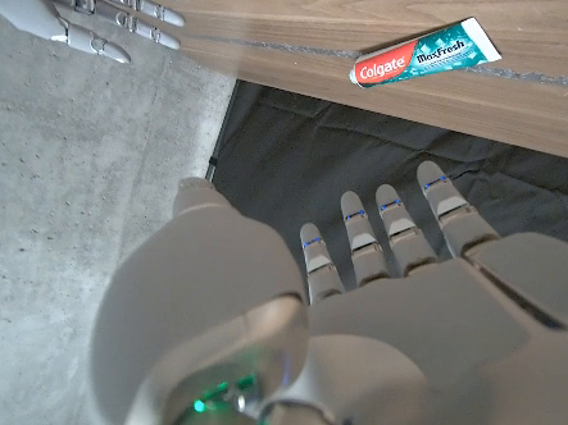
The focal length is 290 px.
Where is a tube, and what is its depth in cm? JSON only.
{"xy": [428, 53], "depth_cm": 28.5}
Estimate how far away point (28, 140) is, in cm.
67.0
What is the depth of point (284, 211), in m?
0.805
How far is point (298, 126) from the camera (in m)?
0.788
